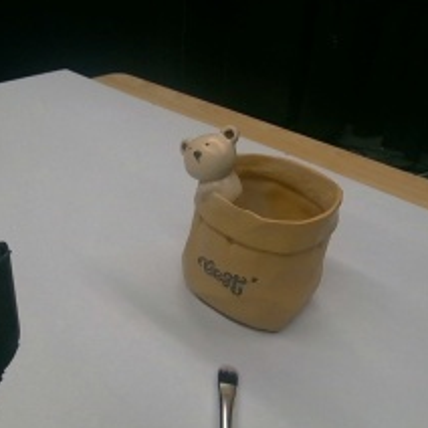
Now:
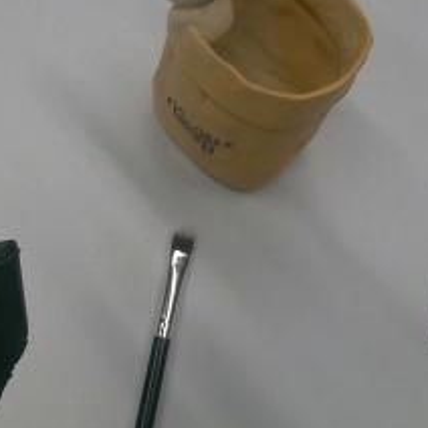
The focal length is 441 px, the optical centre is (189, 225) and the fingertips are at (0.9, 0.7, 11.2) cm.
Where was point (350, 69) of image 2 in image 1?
[332, 206]
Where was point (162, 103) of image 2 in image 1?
[193, 267]
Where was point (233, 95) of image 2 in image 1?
[253, 232]
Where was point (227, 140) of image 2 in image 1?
[252, 275]
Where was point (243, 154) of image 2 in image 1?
[267, 286]
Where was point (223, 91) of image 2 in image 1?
[244, 231]
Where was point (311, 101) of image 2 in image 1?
[312, 225]
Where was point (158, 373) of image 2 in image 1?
out of view
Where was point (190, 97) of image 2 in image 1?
[218, 248]
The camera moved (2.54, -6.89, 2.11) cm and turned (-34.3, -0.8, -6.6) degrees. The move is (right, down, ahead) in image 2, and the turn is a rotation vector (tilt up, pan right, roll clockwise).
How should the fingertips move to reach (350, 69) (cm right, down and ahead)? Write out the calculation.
In image 1: (332, 206)
Lens distortion: small
Without the rotation = (332, 206) rotated by (34.3, 0.8, 6.6) degrees = (393, -81)
Parallax in y = -81 - 69 = -150 px
Pixels from centre = -81 - 225 = -306 px
Depth = (focal length × move down - pixels from centre × move ahead) / parallax = (441 × (-6.89) - (-306) × 2.11) / (-150) = (-3038.49 - (-645.66)) / (-150) = -2392.83 / (-150) = 16.0 cm
Right of the camera = (x - centre x) × depth / focal length = (350 - 189) × 16.0 / 441 = 5.8 cm
Down from the camera = (y - centre y) × depth / focal length = (69 - 225) × 16.0 / 441 = -5.7 cm
Offset = (right, down, depth) - fingertips = (5.8, -5.7, 16.0) - (0.9, 0.7, 11.2) = (4.9, -6.4, 4.8) cm
Between the fingers? no
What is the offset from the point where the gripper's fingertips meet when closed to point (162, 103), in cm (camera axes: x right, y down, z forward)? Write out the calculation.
In image 1: (193, 267)
Lens distortion: small
Without the rotation = (193, 267) rotated by (34.3, 0.8, 6.6) degrees = (212, -17)
Parallax in y = -17 - 103 = -120 px
Pixels from centre = -17 - 225 = -242 px
Depth = (focal length × move down - pixels from centre × move ahead) / parallax = (441 × (-6.89) - (-242) × 2.11) / (-120) = (-3038.49 - (-510.62)) / (-120) = -2527.87 / (-120) = 21.1 cm
Right of the camera = (x - centre x) × depth / focal length = (162 - 189) × 21.1 / 441 = -1.3 cm
Down from the camera = (y - centre y) × depth / focal length = (103 - 225) × 21.1 / 441 = -5.8 cm
Offset = (right, down, depth) - fingertips = (-1.3, -5.8, 21.1) - (0.9, 0.7, 11.2) = (-2.2, -6.5, 9.9) cm
Between the fingers? no
